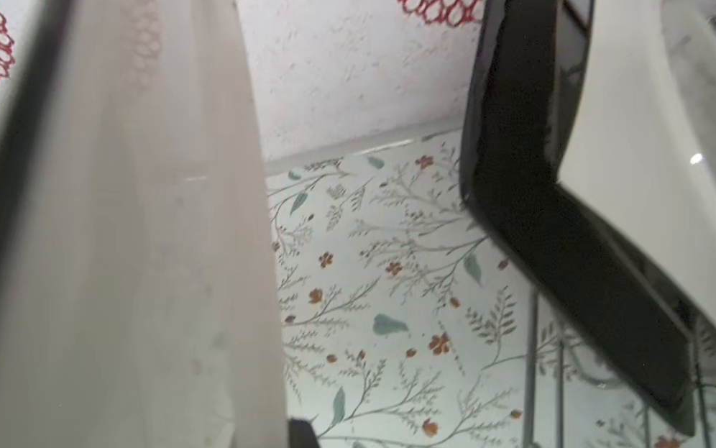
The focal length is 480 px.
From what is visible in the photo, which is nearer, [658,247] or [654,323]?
[658,247]

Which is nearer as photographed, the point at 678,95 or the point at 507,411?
the point at 678,95

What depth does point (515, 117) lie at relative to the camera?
23.7cm

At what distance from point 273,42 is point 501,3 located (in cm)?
33.2

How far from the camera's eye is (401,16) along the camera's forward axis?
517mm

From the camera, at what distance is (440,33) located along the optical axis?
20.94 inches

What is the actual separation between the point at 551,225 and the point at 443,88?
384mm

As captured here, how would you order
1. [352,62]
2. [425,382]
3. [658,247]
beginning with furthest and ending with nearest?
[352,62] > [425,382] > [658,247]

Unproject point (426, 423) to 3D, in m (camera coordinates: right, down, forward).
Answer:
(0.045, 0.135, 0.392)

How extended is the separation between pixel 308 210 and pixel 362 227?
7.7cm

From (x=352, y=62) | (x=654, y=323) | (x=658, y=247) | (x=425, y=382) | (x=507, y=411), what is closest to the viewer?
(x=658, y=247)

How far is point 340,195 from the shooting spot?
561mm

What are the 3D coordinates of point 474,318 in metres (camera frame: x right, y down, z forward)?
(0.087, 0.068, 0.427)

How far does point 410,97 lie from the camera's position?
59.4cm

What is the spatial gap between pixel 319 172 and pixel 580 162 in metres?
0.423

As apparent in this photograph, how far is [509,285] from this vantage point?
1.424 feet

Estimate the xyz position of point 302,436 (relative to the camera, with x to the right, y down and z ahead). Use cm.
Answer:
(-1.1, 3.4, 8.8)

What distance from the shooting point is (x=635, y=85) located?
0.222 metres

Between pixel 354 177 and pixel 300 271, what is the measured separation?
0.124m

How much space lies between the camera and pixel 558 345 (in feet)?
1.299

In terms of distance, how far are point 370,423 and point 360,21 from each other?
370 millimetres

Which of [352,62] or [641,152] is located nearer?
[641,152]

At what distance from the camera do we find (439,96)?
23.20 inches
